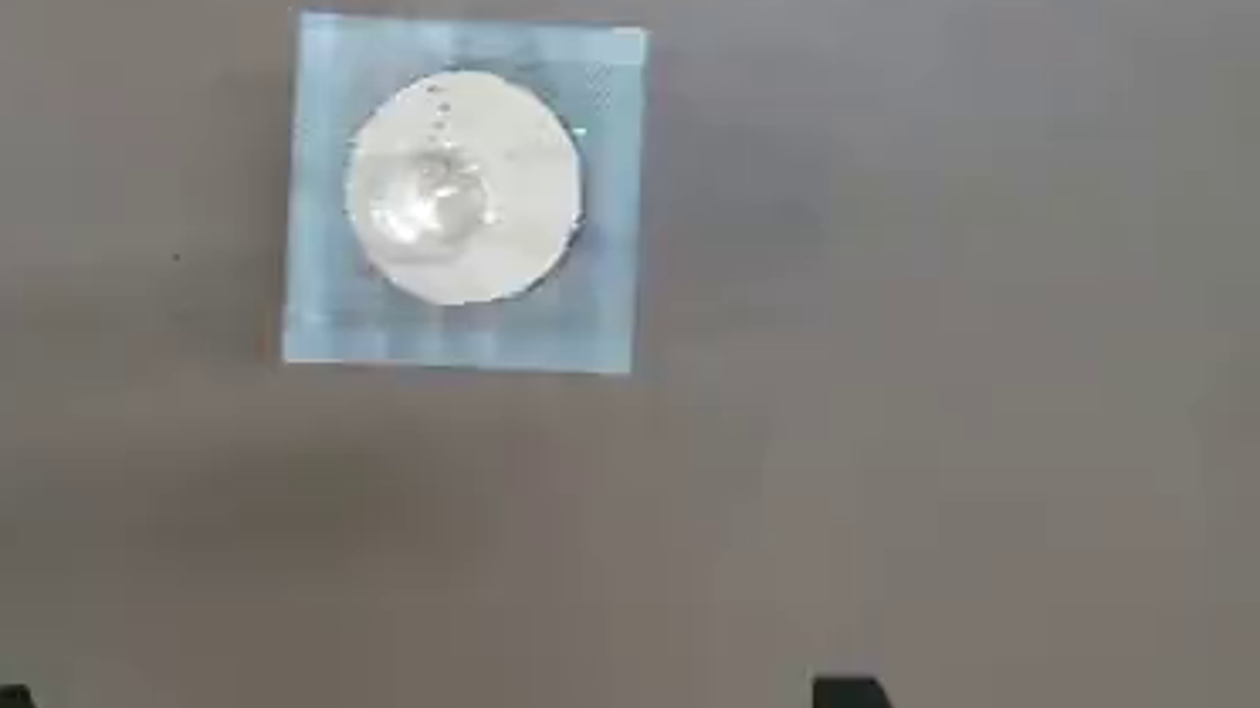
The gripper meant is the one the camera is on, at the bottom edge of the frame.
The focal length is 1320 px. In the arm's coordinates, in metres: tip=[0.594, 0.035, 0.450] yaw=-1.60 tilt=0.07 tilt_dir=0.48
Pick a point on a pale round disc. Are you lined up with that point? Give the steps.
Pale round disc: pixel (499, 259)
Spot straight below the gripper: (520, 332)
Offset right in the image ≈ -0.007 m
Offset up in the image ≈ 0.027 m
Image right, in the arm's axes = (cos(yaw), sin(yaw)) = (cos(-1.60), sin(-1.60)) = (-0.029, -1.000)
Image up, in the arm's axes = (-sin(yaw), cos(yaw)) = (1.000, -0.029)
Move = offset right · image right + offset up · image up = -0.007 · (-0.029, -1.000) + 0.027 · (1.000, -0.029) = (0.027, 0.006) m
Target = tip + move = (0.594, 0.035) + (0.027, 0.006) = (0.621, 0.041) m
Distance to move = √(0.027² + 0.006²) = 0.028 m
Lined up (within 0.02 m)? 0.028 ≥ 0.02, so no
